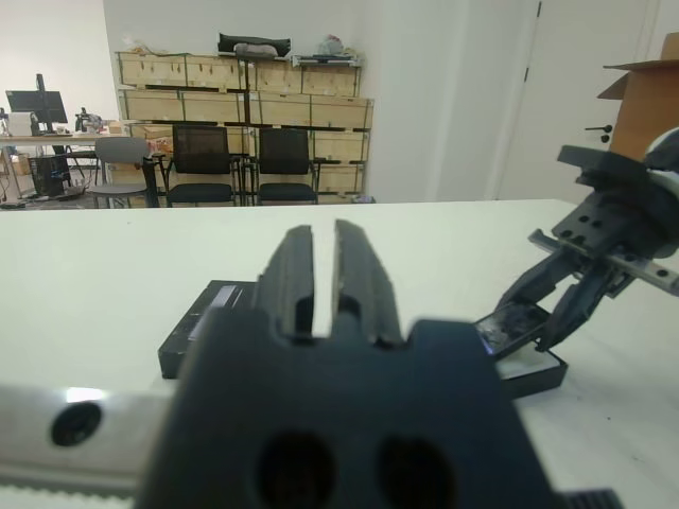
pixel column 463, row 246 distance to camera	50.7 cm
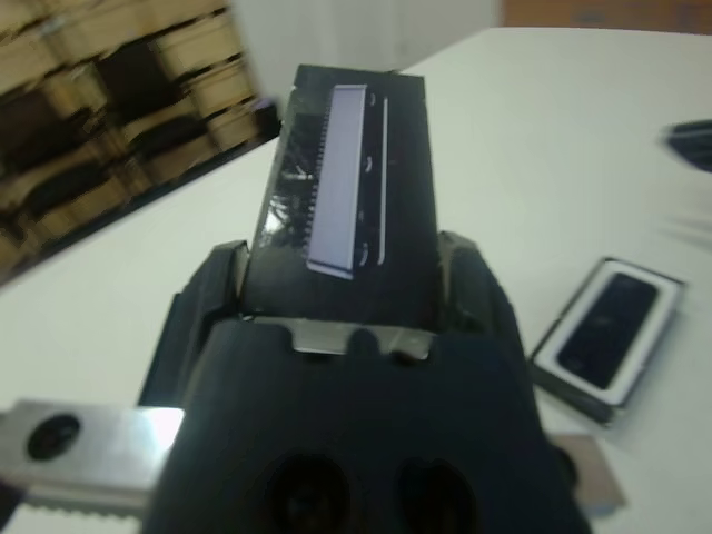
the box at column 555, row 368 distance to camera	17.9 cm
